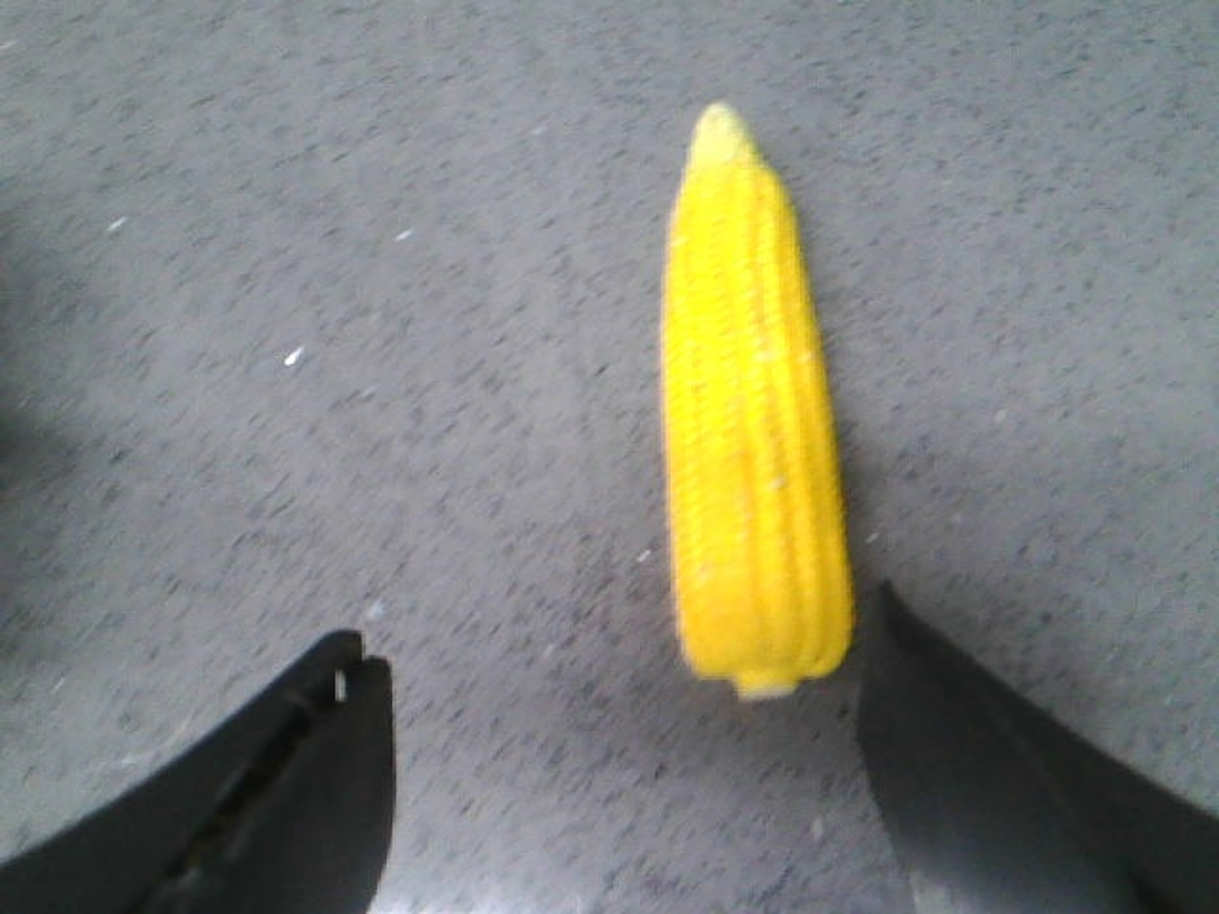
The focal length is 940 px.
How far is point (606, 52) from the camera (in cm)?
35.9
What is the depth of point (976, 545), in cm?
29.3
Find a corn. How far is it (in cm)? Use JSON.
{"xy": [755, 490], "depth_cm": 25.1}
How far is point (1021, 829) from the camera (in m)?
0.08
